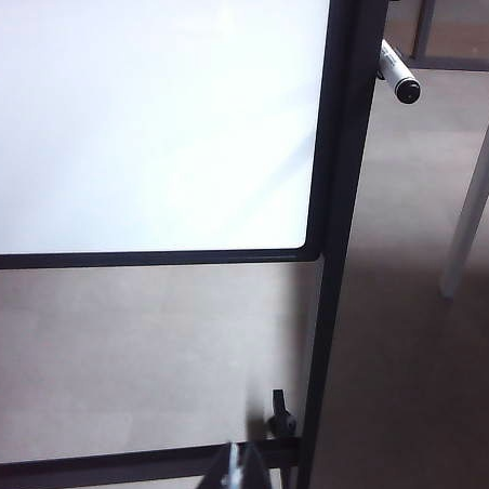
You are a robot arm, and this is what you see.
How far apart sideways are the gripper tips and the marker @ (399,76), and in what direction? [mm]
79 to the right
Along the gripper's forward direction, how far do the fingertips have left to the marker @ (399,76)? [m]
0.288
